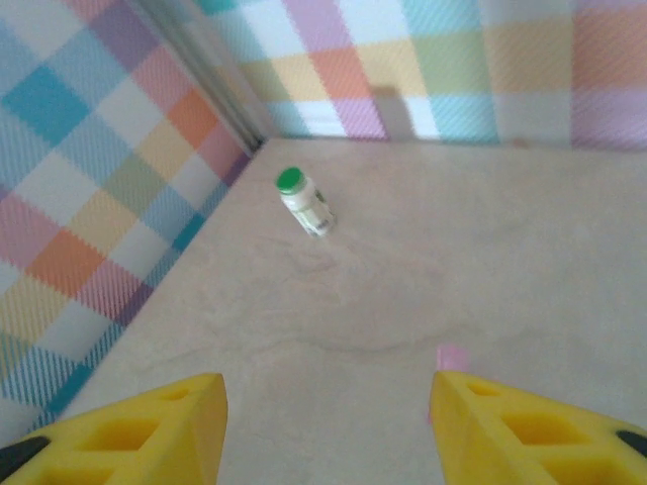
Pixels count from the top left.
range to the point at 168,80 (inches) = 28
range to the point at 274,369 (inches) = 20
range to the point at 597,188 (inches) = 18
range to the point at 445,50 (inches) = 19
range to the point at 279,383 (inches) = 19
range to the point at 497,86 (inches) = 19
